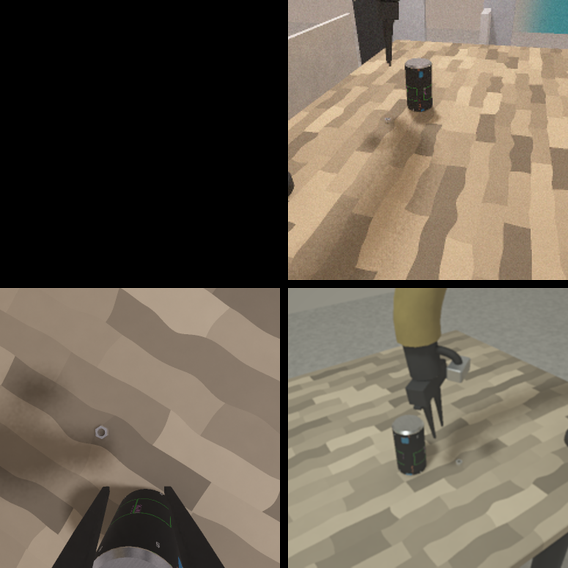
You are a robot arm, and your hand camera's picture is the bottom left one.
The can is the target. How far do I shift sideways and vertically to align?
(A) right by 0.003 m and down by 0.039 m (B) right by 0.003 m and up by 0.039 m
A
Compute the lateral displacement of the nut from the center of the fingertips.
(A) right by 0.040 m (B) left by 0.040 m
B
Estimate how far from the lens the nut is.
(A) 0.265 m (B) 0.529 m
A
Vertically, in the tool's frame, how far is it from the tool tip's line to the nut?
up by 0.009 m
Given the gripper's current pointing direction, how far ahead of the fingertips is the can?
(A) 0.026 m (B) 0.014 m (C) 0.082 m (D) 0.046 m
B
